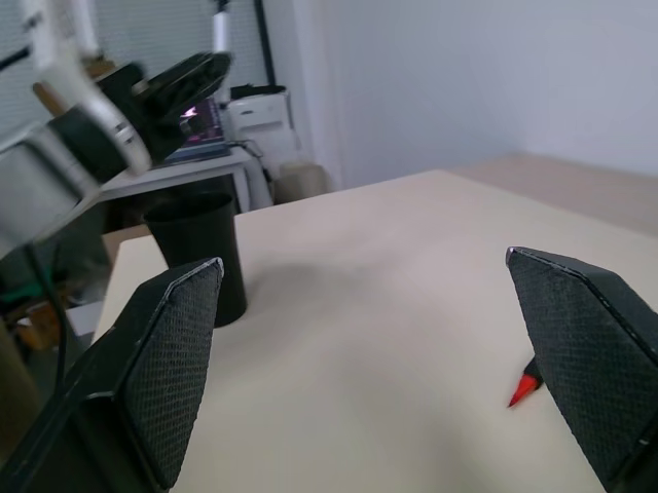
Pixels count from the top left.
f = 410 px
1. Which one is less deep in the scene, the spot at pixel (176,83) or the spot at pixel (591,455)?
the spot at pixel (591,455)
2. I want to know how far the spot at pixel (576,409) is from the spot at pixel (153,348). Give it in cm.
~7.6 centimeters
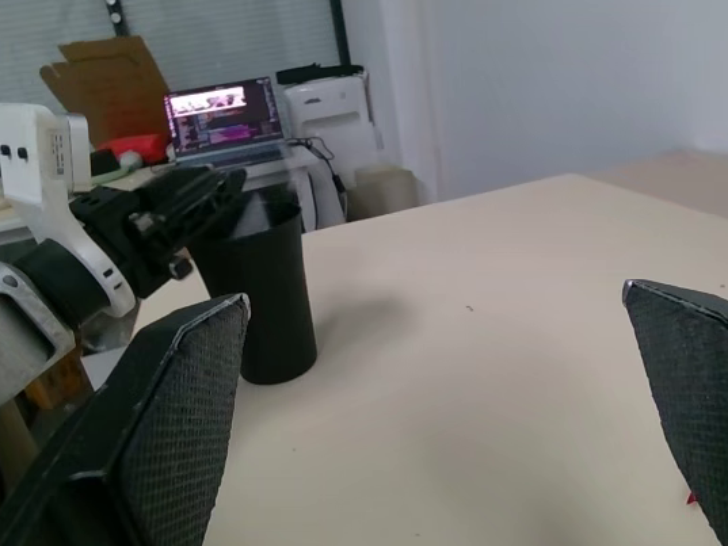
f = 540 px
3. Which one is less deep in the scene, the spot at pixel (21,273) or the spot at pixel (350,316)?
the spot at pixel (21,273)
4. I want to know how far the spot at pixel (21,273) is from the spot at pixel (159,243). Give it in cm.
~6.9 centimeters
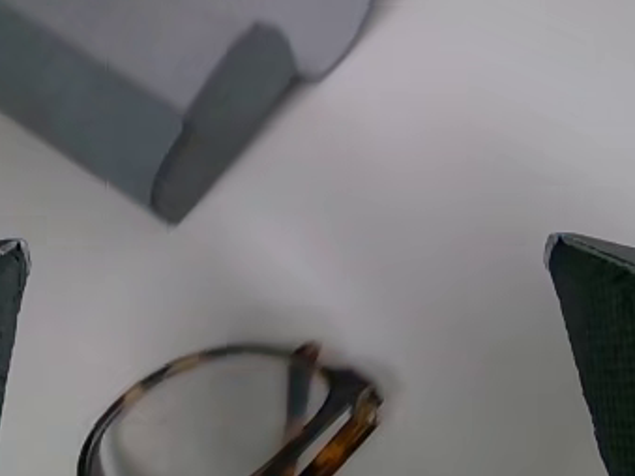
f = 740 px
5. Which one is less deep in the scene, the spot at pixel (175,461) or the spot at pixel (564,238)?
the spot at pixel (564,238)
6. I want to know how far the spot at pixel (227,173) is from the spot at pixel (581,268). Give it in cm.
~12.4 centimeters
